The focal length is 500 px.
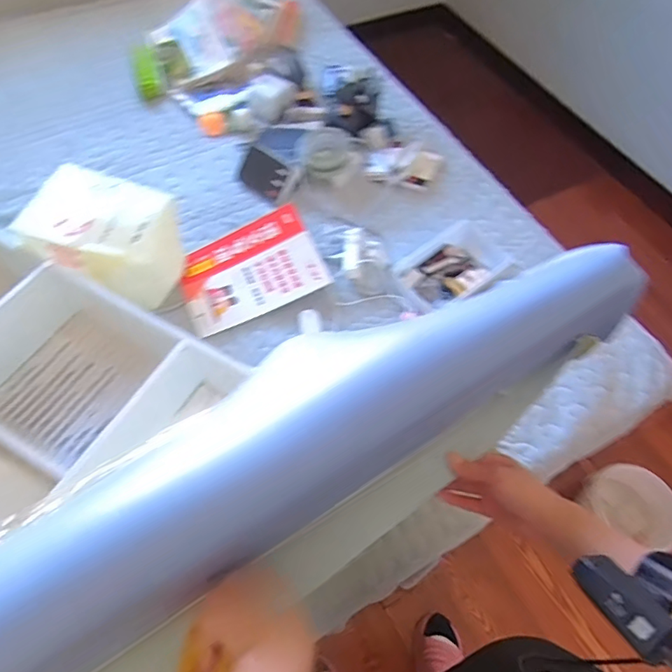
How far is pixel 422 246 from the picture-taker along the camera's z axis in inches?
43.45

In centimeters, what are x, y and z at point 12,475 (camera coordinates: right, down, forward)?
(-56.5, 24.4, 87.7)

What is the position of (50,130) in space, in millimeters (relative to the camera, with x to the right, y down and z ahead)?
(-722, -521, 1270)

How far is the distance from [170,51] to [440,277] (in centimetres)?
100.2

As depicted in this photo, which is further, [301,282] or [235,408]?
[301,282]

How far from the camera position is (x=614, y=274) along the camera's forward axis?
0.525 meters

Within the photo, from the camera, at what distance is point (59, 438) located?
87.8cm

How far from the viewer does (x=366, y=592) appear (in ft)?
2.670

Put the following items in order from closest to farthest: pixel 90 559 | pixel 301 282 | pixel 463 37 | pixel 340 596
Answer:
pixel 90 559
pixel 340 596
pixel 301 282
pixel 463 37

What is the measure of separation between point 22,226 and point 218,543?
68.4cm

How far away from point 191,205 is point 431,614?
3.551 ft

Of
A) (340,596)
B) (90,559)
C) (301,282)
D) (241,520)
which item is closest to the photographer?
(90,559)

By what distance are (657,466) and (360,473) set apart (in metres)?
1.046

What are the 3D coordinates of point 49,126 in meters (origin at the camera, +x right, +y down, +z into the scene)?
(-0.729, -0.534, 1.279)

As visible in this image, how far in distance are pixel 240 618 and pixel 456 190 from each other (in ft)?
3.500

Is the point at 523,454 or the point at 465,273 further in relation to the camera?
the point at 465,273

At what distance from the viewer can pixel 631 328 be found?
40.11 inches

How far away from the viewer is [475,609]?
44.97 inches

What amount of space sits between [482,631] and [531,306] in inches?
34.78

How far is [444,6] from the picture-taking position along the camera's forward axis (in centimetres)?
233.6

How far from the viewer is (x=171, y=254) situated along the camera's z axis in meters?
0.981

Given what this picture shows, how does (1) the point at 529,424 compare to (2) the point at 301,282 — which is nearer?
(1) the point at 529,424

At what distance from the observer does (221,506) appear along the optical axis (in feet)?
2.096
